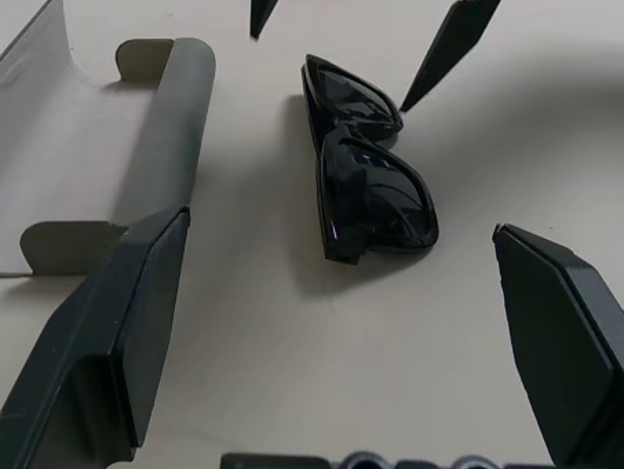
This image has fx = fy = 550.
camera distance point (168, 162) minus point (526, 402):
0.042 m
camera distance point (503, 71) minus point (515, 130):
0.046 m
camera distance point (262, 417) minus point (558, 291):
0.082 m
estimated depth of point (396, 14):
0.400 m
point (396, 14)–point (526, 402) distance:
0.307 m
point (262, 417)–point (168, 162) distance:
0.112 m
spatial distance point (558, 291) to point (503, 71):
0.280 m
